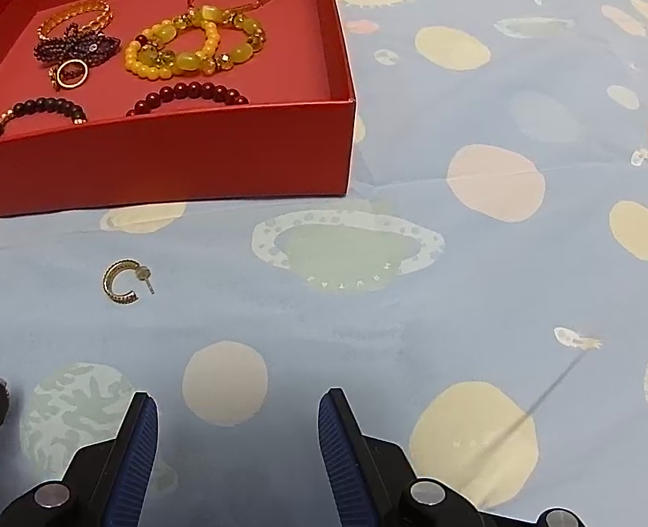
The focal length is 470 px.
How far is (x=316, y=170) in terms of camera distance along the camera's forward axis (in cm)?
17.7

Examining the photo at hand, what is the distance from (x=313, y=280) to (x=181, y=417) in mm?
68

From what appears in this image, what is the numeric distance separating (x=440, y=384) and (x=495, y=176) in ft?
0.327

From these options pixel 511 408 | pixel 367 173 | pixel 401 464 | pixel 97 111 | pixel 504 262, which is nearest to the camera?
pixel 401 464

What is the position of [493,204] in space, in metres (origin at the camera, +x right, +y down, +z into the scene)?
(0.074, -0.026, 0.192)

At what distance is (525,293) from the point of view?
6.70 inches

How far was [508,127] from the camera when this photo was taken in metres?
0.218

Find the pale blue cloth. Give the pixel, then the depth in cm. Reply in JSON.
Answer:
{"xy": [497, 274], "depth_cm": 17.4}

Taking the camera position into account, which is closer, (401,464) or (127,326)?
(401,464)

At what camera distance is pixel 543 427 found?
0.471ft

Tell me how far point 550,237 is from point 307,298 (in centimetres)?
10.8

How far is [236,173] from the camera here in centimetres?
17.6

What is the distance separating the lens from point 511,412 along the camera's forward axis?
14.7 centimetres

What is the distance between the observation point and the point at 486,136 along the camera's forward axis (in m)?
0.214

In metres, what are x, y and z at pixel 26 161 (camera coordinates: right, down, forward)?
(-0.116, -0.043, 0.156)

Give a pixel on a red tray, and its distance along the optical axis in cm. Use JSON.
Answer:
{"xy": [114, 180], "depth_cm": 17.4}

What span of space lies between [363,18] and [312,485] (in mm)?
263

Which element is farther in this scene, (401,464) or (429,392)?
(429,392)

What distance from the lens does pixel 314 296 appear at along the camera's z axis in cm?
16.8
